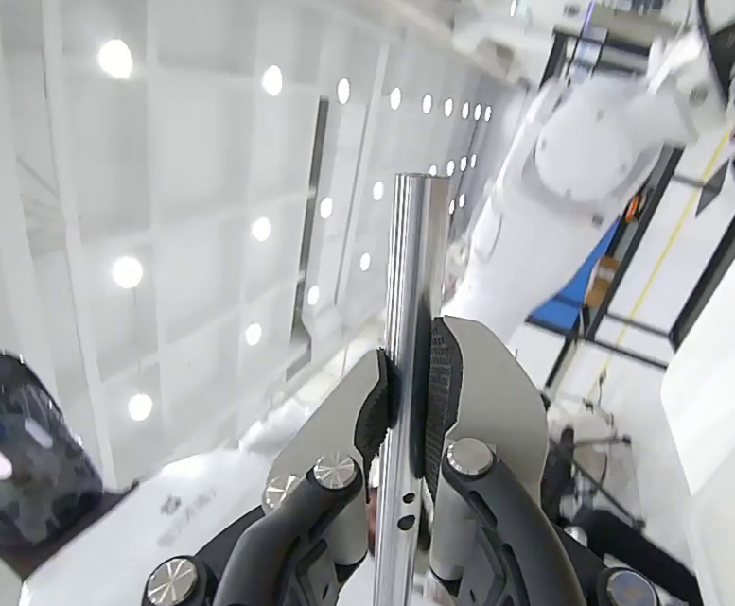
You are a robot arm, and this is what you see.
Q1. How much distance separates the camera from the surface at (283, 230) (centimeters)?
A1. approximately 431 cm

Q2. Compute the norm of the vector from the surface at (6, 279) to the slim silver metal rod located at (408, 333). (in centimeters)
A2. approximately 298 cm

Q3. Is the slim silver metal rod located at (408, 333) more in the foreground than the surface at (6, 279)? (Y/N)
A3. Y

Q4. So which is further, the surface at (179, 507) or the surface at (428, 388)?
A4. the surface at (179, 507)

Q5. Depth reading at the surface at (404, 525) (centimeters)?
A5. approximately 13 cm

